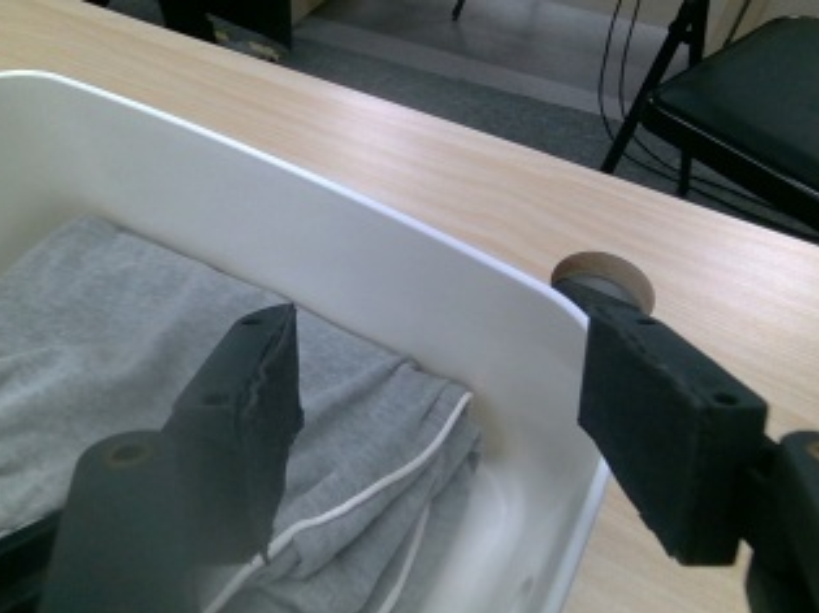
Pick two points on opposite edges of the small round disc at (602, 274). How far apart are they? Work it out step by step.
Real size ~ 4.6 cm
Edges: (563, 262), (655, 291)
Apparent size = sqrt((655 - 563)**2 + (291 - 262)**2) = 96 px
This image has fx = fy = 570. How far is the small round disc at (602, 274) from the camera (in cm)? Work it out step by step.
Depth = focal length * real size / apparent size = 570 * 4.6 / 96 = 27.3 cm
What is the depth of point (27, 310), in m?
0.240
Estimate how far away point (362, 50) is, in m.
1.643
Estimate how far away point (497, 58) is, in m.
1.608
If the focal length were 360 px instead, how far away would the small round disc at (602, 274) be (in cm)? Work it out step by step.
Depth = focal length * real size / apparent size = 360 * 4.6 / 96 = 17.2 cm
